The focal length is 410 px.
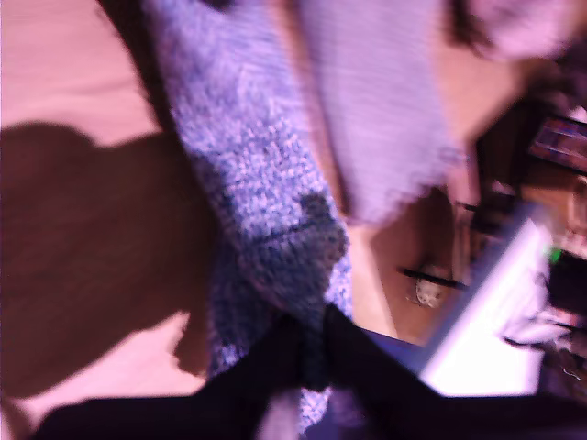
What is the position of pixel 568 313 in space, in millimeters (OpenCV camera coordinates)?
(284, 94, 441)

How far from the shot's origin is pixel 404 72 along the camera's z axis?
0.665 feet

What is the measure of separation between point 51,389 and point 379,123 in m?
0.168

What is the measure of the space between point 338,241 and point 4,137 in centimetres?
9.7

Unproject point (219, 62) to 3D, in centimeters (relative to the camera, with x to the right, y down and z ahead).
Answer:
(-2.4, -4.8, 12.4)

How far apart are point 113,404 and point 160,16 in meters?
0.104

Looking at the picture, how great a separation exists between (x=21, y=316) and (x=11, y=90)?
0.063m

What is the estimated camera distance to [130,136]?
0.438 feet

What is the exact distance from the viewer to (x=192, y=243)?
0.155 meters

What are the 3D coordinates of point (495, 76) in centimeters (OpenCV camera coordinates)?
(14.3, -10.8, 30.4)

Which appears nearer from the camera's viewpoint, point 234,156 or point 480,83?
point 234,156

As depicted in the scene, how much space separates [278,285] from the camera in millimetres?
112

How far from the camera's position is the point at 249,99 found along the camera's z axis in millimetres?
128

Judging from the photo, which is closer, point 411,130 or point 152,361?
point 152,361

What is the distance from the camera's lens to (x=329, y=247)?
12.3 centimetres

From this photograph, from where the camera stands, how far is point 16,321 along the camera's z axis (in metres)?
0.120

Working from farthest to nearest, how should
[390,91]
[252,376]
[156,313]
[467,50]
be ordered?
[467,50], [390,91], [156,313], [252,376]

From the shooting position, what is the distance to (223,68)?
0.124m

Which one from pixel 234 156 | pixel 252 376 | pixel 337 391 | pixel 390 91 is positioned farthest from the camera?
pixel 390 91

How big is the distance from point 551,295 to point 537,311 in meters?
0.037

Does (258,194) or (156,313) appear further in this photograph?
(156,313)

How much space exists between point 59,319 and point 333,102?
135 millimetres

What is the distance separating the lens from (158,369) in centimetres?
15.3
